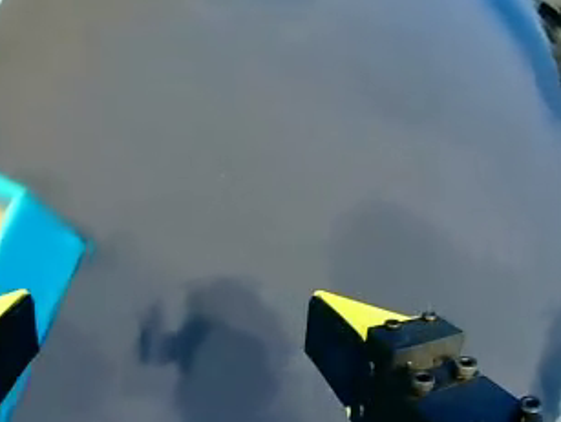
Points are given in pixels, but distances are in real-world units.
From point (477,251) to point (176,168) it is 36.4 cm.
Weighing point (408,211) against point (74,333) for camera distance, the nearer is point (74,333).
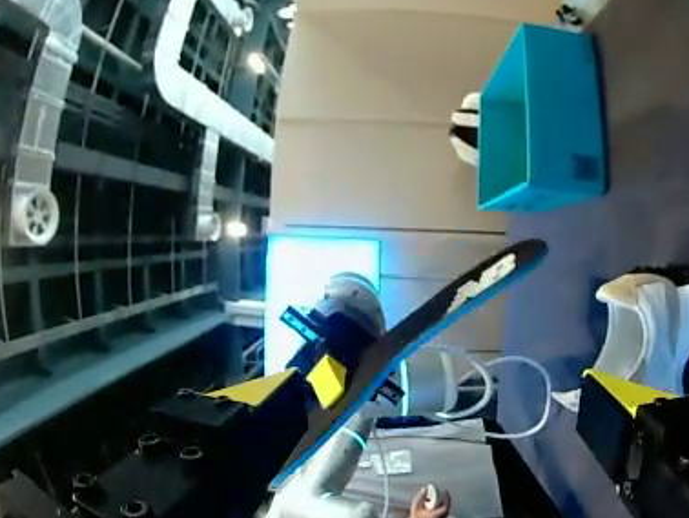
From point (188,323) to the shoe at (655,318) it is 640.2 cm.
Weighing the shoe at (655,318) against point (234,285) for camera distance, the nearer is the shoe at (655,318).
